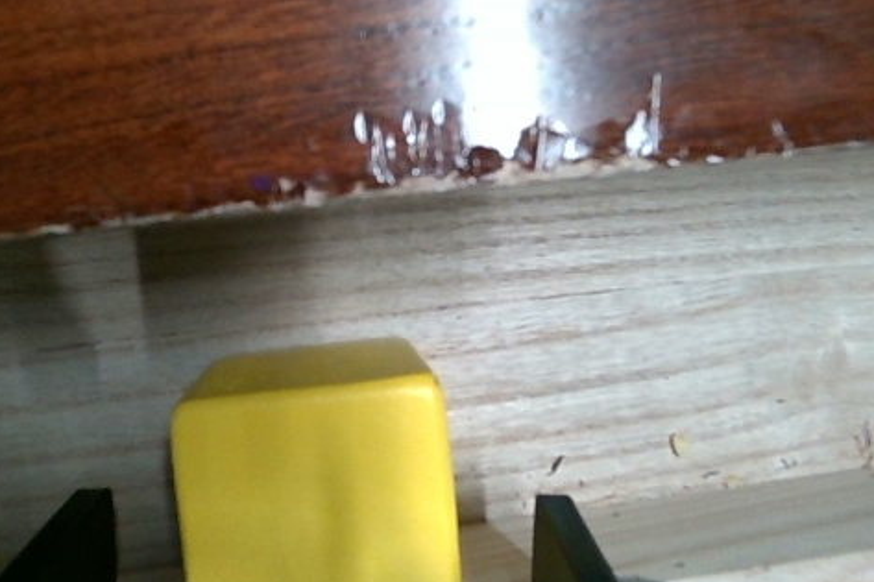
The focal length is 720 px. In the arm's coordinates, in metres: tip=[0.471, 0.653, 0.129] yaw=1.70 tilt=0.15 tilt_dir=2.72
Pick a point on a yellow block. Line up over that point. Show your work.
Yellow block: pixel (309, 451)
Going straight down, the gripper lands at: (330, 512)
Error right in the image ≈ -0.005 m
Error up in the image ≈ 0.023 m
Image right, in the arm's axes = (cos(yaw), sin(yaw)) = (cos(1.70), sin(1.70)) = (-0.129, 0.992)
Image up, in the arm's axes = (-sin(yaw), cos(yaw)) = (-0.992, -0.129)
Move = error right × image right + error up × image up = -0.005 × (-0.129, 0.992) + 0.023 × (-0.992, -0.129) = (-0.022, -0.008) m
Target = tip + move = (0.471, 0.653) + (-0.022, -0.008) = (0.449, 0.645) m
Length of the move = √((-0.022)² + (-0.008)²) = 0.023 m
Lined up before the move (within 0.02 m)? 0.023 ≥ 0.02, so no
